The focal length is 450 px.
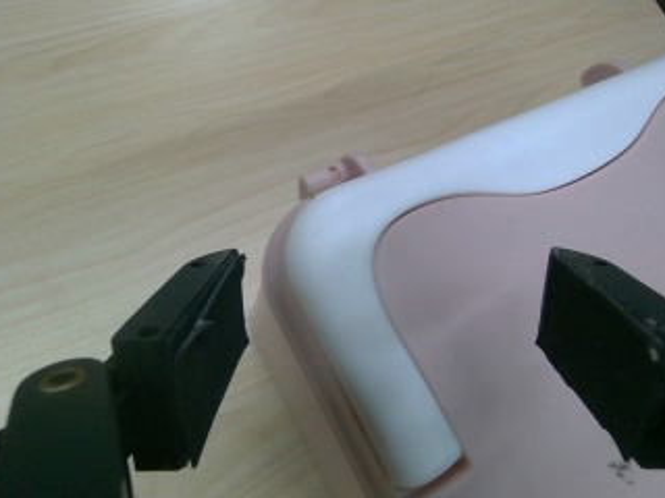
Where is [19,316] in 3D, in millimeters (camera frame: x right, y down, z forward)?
(-158, 34, 232)

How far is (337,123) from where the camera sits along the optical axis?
1.017 ft

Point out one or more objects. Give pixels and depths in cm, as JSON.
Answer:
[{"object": "white handle", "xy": [366, 301], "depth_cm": 11.6}]

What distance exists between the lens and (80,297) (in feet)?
0.791

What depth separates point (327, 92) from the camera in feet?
1.032

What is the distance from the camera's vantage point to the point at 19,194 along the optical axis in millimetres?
248

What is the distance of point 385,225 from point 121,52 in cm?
24.7

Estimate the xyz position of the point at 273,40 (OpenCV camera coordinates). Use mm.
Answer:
(-41, -146, 315)

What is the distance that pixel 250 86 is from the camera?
301 millimetres

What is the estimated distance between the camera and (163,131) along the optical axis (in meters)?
0.278

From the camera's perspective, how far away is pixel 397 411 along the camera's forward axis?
111 millimetres

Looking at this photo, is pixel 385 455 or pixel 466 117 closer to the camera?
pixel 385 455

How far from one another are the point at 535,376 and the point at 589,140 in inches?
3.41

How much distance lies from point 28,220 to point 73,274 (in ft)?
0.126

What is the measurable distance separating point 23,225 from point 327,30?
0.234 meters

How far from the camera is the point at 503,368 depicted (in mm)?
123

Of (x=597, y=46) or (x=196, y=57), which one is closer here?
(x=196, y=57)

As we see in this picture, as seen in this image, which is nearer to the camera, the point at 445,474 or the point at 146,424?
the point at 146,424
